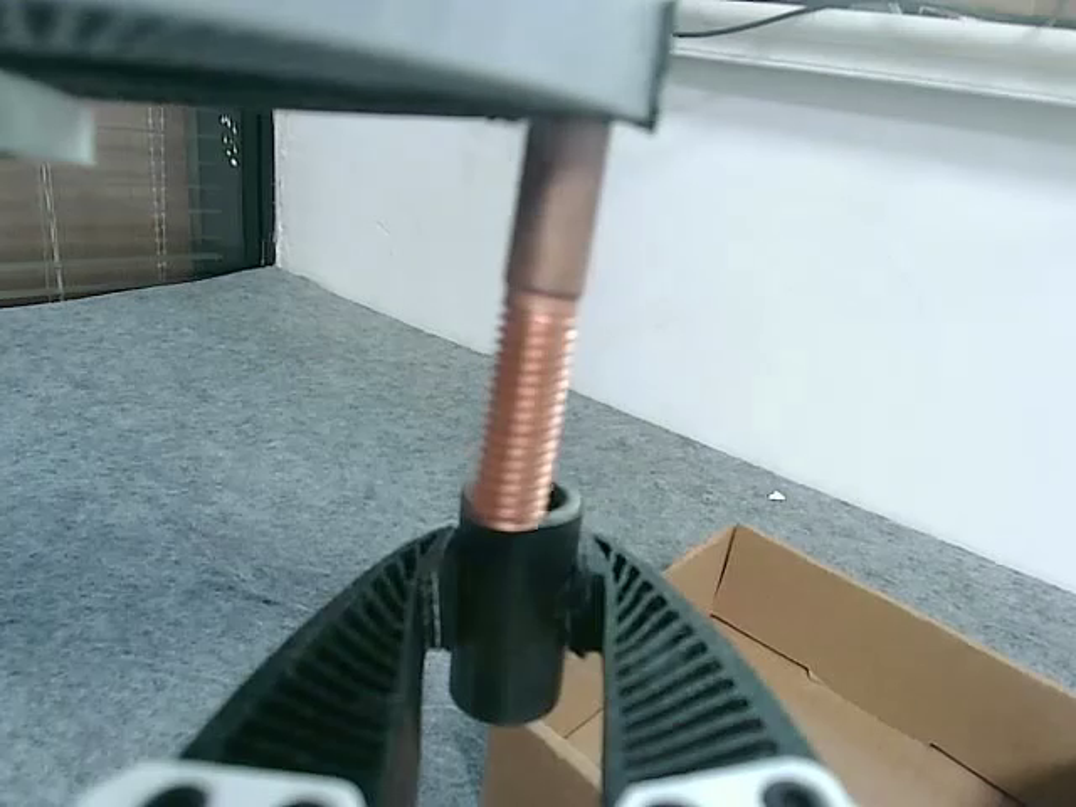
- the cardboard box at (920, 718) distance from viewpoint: 29.6 centimeters
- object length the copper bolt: 5.7 centimeters
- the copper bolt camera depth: 9.4 centimeters
